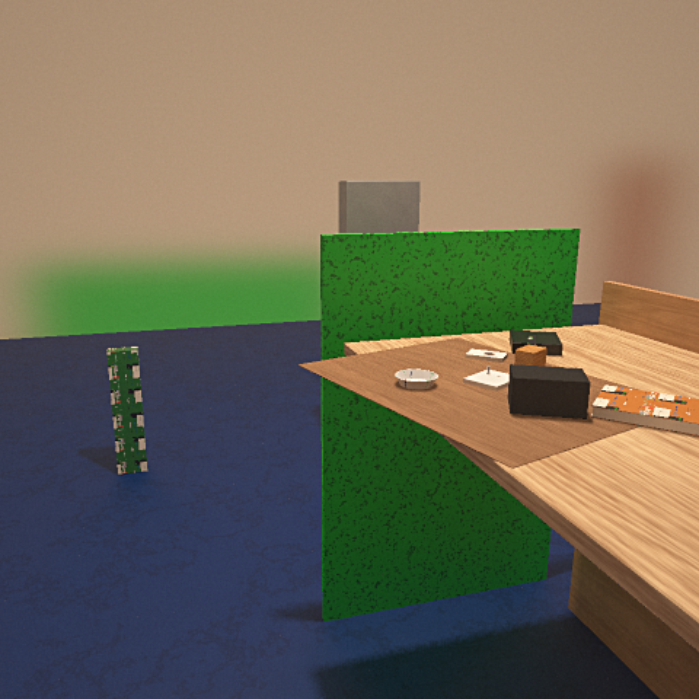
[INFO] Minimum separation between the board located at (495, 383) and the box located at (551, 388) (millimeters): 39
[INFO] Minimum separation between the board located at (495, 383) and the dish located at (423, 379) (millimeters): 50
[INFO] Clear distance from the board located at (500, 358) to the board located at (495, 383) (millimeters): 88
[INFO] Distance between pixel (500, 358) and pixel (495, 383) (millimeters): 176
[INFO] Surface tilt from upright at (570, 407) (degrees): 0
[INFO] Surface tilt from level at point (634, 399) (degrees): 0
